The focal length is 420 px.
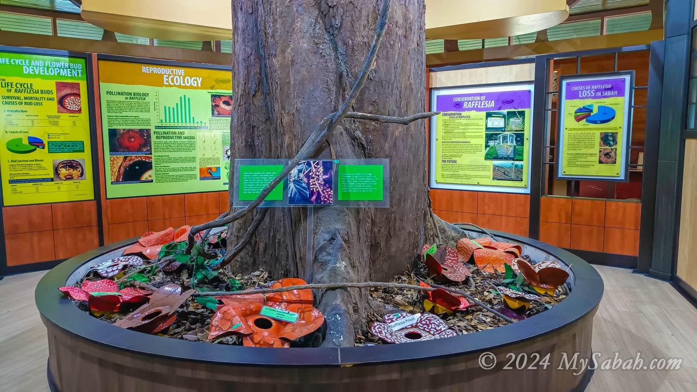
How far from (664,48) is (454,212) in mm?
2580

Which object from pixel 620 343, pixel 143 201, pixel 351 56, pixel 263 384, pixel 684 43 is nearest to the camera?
pixel 263 384

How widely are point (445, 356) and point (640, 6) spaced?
25.7 feet

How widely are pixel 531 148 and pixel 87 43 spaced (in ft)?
24.1

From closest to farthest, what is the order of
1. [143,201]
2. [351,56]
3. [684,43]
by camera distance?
[351,56]
[684,43]
[143,201]

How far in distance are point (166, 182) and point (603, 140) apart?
15.1ft

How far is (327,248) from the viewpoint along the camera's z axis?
1.71 meters

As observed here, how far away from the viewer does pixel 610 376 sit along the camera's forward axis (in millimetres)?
2023

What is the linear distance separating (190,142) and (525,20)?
4.50 m

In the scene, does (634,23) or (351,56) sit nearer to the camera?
(351,56)

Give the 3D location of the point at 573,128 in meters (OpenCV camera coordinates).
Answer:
(2.33, -0.70, 4.37)

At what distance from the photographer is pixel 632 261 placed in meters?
4.12

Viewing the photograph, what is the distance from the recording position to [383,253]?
209 cm

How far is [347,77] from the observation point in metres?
1.88

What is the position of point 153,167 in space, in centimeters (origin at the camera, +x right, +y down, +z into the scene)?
(-212, -31, 458)

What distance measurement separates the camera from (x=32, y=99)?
13.0 feet

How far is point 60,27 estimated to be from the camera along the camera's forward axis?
7254mm

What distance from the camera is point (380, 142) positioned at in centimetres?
199

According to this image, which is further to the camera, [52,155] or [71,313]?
[52,155]

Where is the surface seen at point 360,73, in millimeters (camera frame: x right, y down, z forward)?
(50, -497, 1709)

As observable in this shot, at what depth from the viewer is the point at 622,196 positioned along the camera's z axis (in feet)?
18.0

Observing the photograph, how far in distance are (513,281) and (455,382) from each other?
0.98 m

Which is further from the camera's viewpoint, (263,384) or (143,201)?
(143,201)
